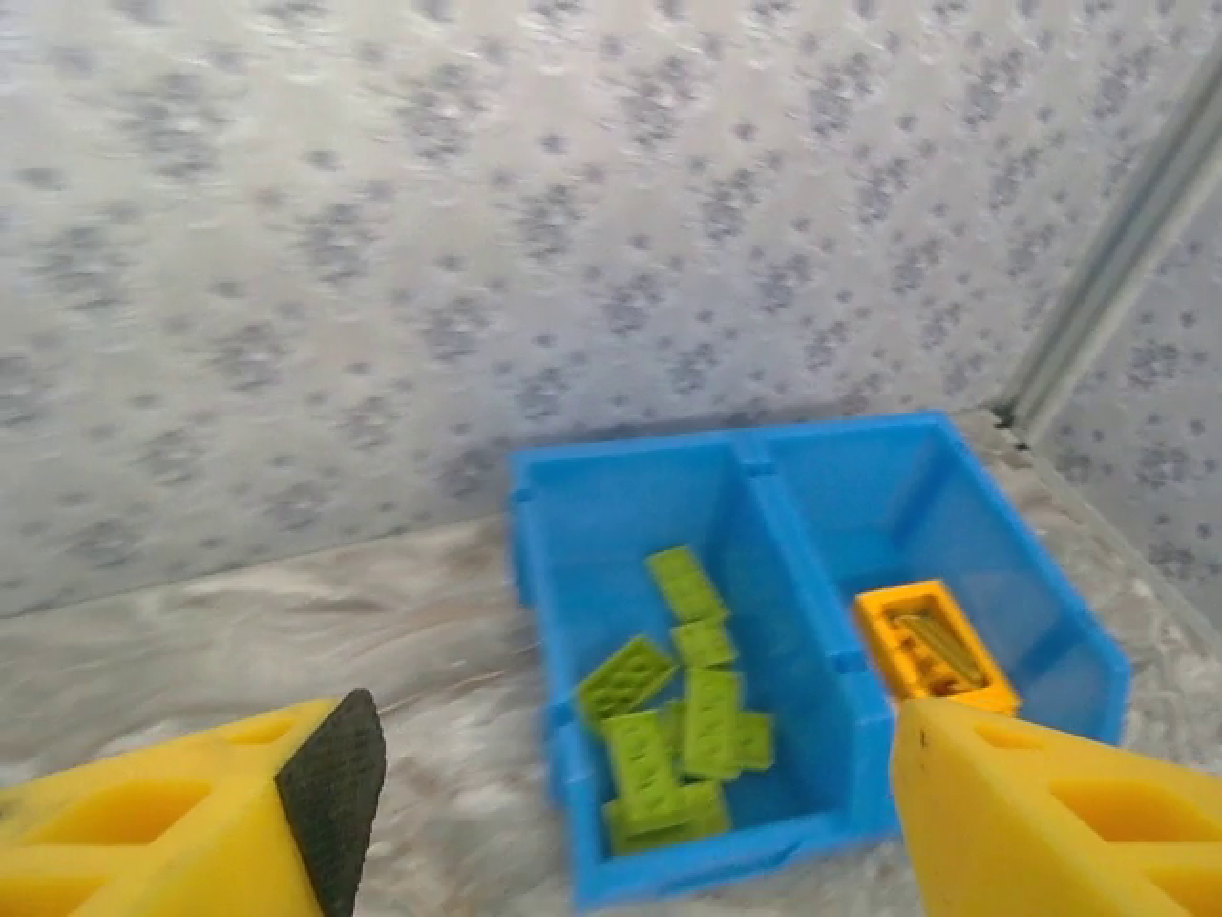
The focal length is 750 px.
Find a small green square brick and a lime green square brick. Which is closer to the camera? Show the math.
Small green square brick: pixel (701, 640), depth ≈ 48.3 cm
Lime green square brick: pixel (642, 763), depth ≈ 41.3 cm
Comparison: 41.3 < 48.3
Closer to the camera: lime green square brick
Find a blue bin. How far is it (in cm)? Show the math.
Position in the image: (804, 535)
Endpoints: (788, 429), (859, 843)
Span in the image = √((859 - 788)² + (843 - 429)²) = 420 px
Physical span ≈ 24.4 cm
Depth = focal length × physical span / span in the image = 750 × 24.4 / 420 = 43.6 cm
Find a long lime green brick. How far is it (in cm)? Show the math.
Position in the image: (680, 577)
Endpoints: (665, 551), (704, 617)
Span in the image = √((704 - 665)² + (617 - 551)²) = 77 px
Physical span ≈ 5.6 cm
Depth = focal length × physical span / span in the image = 750 × 5.6 / 77 = 54.5 cm
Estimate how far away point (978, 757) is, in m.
0.071
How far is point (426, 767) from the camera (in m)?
0.434
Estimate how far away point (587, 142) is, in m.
0.402
